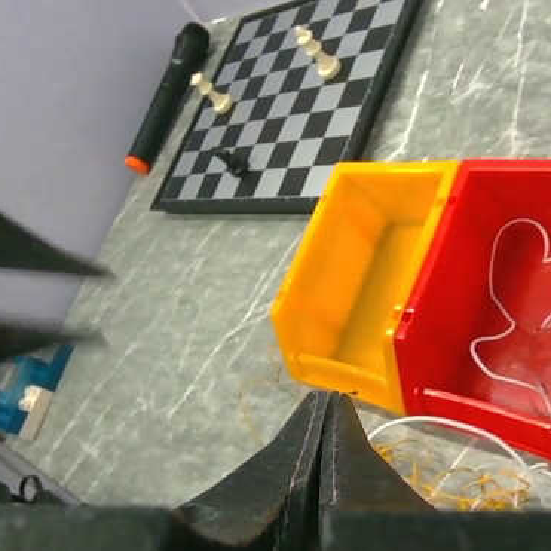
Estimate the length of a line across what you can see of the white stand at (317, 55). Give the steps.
Physical span ≈ 6.2 cm
Edges: (294, 31), (336, 75)
Span in pixels = √((336 − 294)² + (75 − 31)²) = 61 px
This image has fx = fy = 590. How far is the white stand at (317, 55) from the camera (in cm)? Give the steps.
Distance = focal length × physical span ÷ span in pixels = 590 × 6.2 ÷ 61 = 60.0 cm
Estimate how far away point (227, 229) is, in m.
0.677
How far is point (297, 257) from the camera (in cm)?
46.7
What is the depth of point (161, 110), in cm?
84.6
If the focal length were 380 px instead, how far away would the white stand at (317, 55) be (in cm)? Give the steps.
Distance = focal length × physical span ÷ span in pixels = 380 × 6.2 ÷ 61 = 38.6 cm
